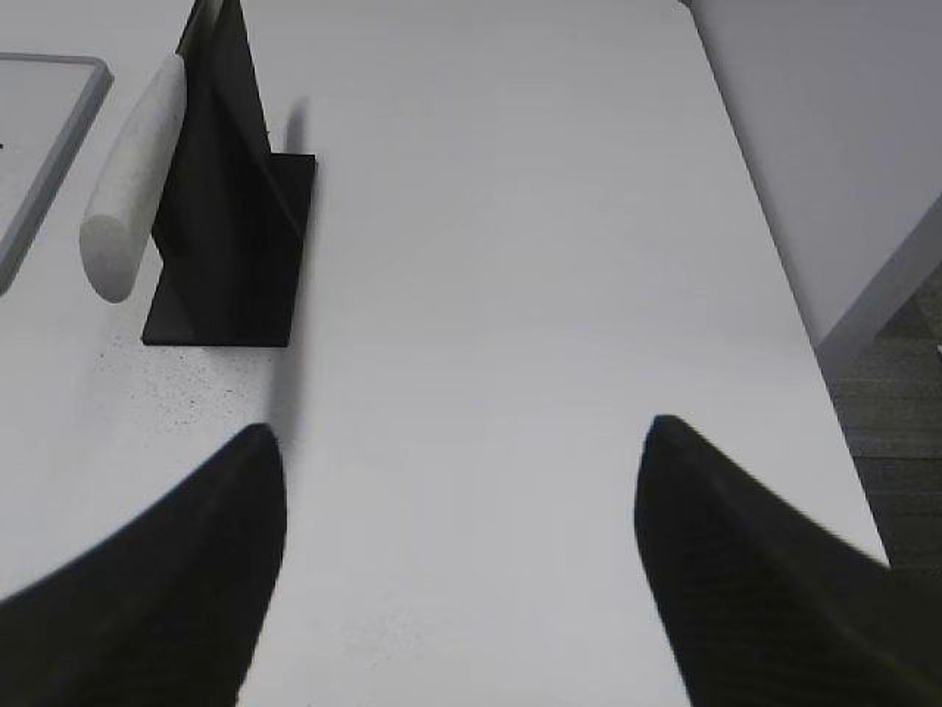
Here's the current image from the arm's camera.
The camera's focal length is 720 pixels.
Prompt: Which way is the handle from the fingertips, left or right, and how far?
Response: 11.9 centimetres to the left

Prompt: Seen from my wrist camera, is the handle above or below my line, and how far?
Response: 1.2 centimetres up

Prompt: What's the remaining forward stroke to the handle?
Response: 17.2 centimetres

